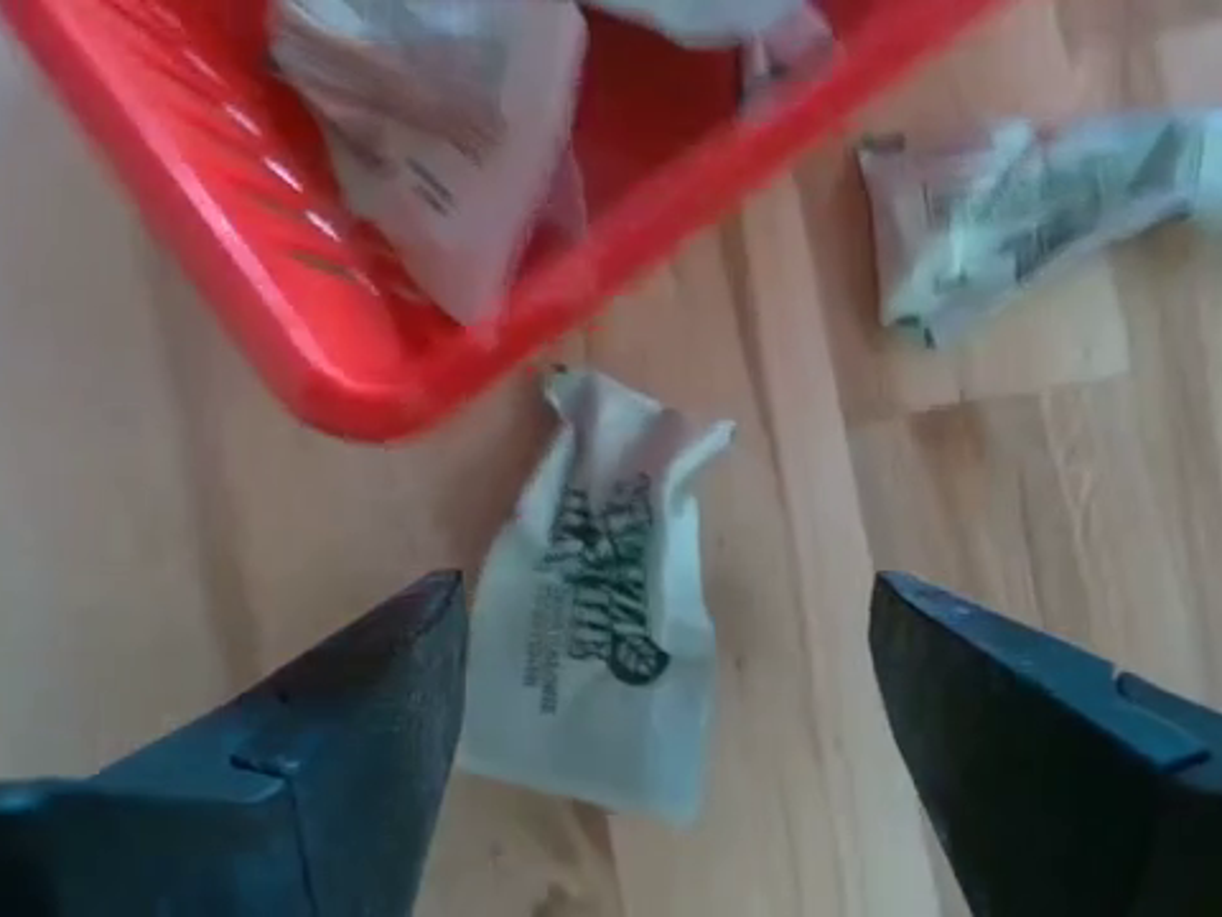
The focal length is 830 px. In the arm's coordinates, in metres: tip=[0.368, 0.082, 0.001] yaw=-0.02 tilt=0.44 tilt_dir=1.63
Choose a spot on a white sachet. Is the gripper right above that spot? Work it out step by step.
White sachet: at (591, 632)
Going straight down, the gripper lands at: (678, 599)
Error right in the image ≈ -0.012 m
Error up in the image ≈ -0.005 m
Image right, in the arm's axes = (cos(yaw), sin(yaw)) = (cos(-0.02), sin(-0.02)) = (1.000, -0.020)
Image up, in the arm's axes = (-sin(yaw), cos(yaw)) = (0.020, 1.000)
Move = error right × image right + error up × image up = -0.012 × (1.000, -0.020) + (-0.005) × (0.020, 1.000) = (-0.012, -0.005) m
Target = tip + move = (0.368, 0.082) + (-0.012, -0.005) = (0.356, 0.077) m
Length of the move = √((-0.012)² + (-0.005)²) = 0.013 m
Lined up (within 0.02 m)? 0.013 < 0.02, so yes
